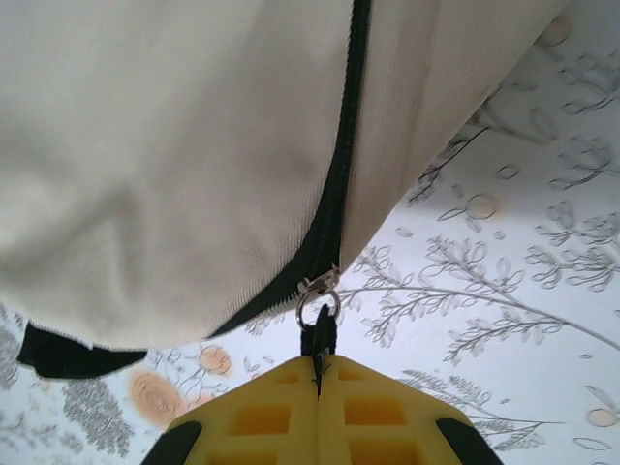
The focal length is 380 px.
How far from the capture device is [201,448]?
5.7cm

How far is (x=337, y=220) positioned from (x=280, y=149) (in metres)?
0.039

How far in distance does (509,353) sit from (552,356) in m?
0.014

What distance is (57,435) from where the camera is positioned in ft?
0.873

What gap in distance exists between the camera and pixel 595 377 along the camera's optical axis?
0.132 meters

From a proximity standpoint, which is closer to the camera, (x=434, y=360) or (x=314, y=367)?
(x=314, y=367)

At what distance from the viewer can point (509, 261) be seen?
131 mm

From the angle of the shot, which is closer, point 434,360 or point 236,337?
point 434,360

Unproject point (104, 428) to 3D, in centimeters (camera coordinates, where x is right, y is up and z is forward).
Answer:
(-13.6, -12.8, 24.4)

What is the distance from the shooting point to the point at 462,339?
145 mm

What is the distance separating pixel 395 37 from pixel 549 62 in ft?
0.151

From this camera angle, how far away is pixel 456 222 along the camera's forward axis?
0.133 m

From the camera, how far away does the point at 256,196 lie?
0.144 metres

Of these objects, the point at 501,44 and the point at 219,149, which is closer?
the point at 501,44

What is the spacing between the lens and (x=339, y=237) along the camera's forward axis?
11.6 centimetres

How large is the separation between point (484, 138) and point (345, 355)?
10.3cm

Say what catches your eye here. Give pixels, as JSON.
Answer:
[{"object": "dark zipper", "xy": [341, 165]}, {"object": "silver ring", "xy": [317, 298]}]

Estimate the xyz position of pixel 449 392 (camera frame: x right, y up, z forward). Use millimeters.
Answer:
(56, -65, 153)
